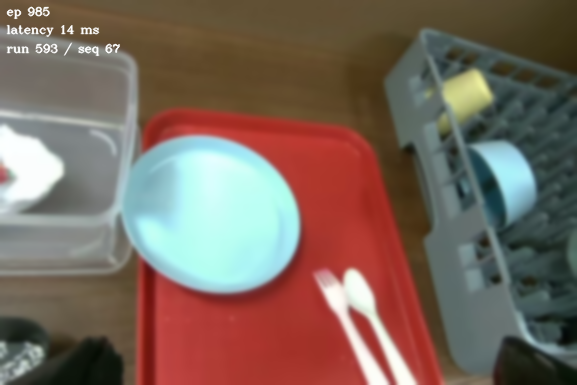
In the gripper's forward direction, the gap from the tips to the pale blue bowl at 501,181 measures 34.0 cm.
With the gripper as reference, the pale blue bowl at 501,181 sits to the right.
